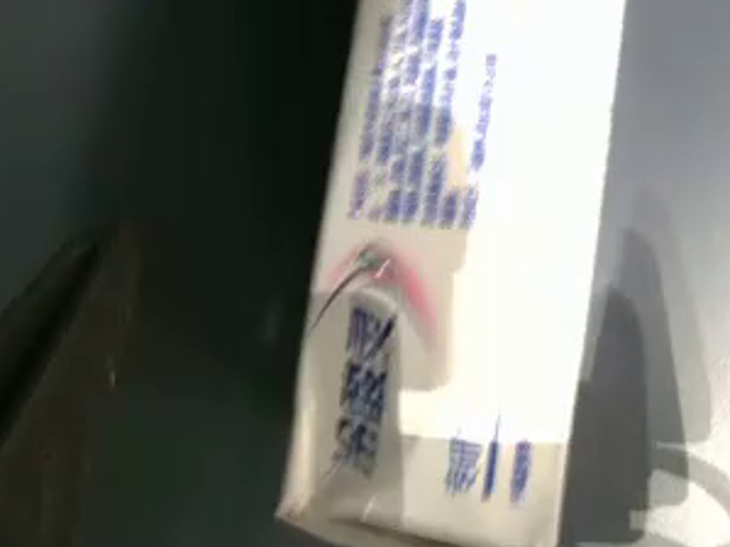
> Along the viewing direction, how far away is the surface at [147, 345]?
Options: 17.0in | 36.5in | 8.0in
8.0in
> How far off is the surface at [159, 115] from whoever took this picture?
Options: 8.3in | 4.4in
8.3in
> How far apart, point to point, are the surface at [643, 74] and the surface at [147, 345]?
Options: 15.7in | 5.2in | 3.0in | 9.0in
5.2in
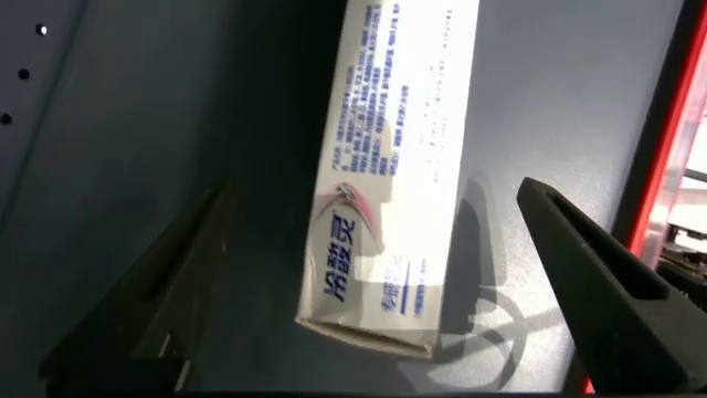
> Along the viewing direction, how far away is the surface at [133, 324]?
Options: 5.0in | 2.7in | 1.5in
2.7in
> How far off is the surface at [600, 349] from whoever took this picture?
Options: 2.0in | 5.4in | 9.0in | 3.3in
3.3in
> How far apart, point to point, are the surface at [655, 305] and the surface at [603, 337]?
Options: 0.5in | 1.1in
0.5in
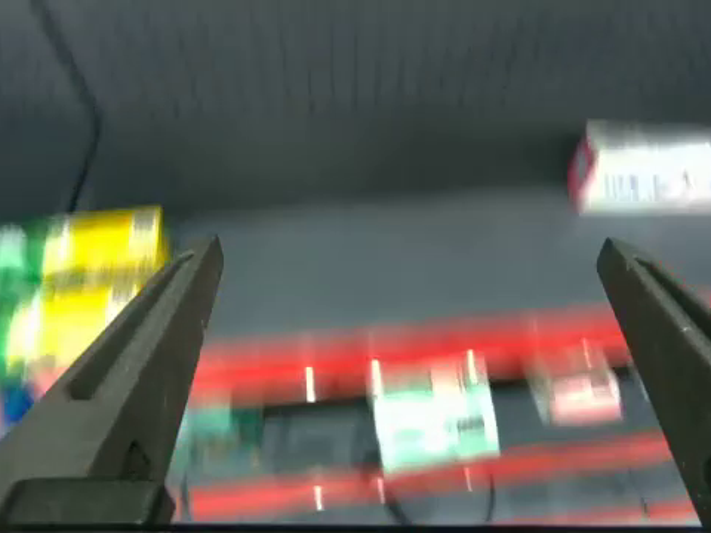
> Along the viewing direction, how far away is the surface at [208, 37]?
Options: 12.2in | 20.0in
20.0in
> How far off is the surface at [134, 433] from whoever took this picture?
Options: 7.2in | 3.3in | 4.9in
3.3in
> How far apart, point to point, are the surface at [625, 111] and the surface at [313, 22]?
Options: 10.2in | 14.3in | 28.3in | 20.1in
14.3in
